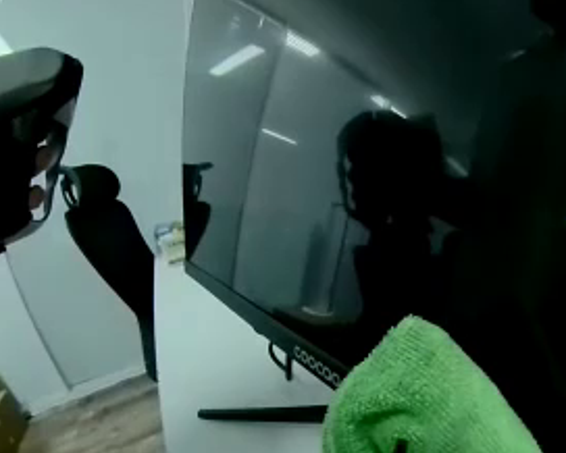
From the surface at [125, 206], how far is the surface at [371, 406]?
Approximately 144 centimetres.
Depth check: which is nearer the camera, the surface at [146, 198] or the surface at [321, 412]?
The surface at [321, 412].
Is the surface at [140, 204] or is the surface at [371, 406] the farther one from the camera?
The surface at [140, 204].
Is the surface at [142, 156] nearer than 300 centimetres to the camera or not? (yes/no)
Yes.
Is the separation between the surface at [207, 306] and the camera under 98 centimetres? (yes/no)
Yes.
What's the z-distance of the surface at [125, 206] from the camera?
Approximately 134 centimetres.
